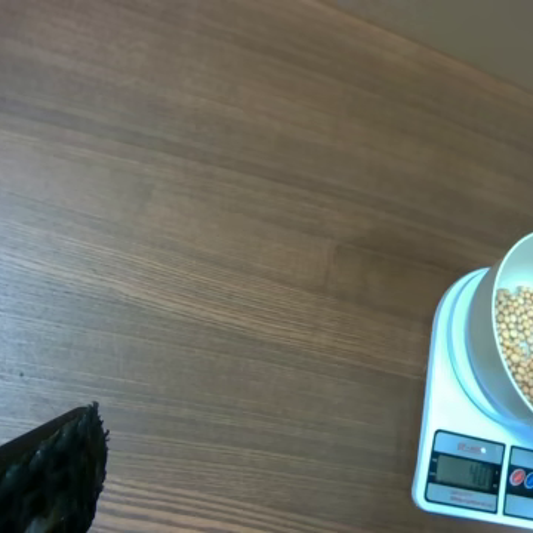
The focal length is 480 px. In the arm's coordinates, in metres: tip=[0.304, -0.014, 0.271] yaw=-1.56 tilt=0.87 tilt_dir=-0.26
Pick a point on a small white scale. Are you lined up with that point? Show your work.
Small white scale: at (480, 478)
Spot straight below the gripper: (218, 448)
Offset right in the picture ≈ 0.209 m
Offset up in the picture ≈ -0.020 m
Picture right, in the arm's axes = (cos(yaw), sin(yaw)) = (cos(-1.56), sin(-1.56)) = (0.011, -1.000)
Picture up, in the arm's axes = (-sin(yaw), cos(yaw)) = (1.000, 0.011)
Move = offset right · picture right + offset up · picture up = 0.209 · (0.011, -1.000) + (-0.020) · (1.000, 0.011) = (-0.018, -0.209) m
Goal = tip + move = (0.304, -0.014) + (-0.018, -0.209) = (0.286, -0.223) m
Distance to move = √((-0.018)² + (-0.209)²) = 0.210 m
Lined up (within 0.02 m)? 0.210 ≥ 0.02, so no
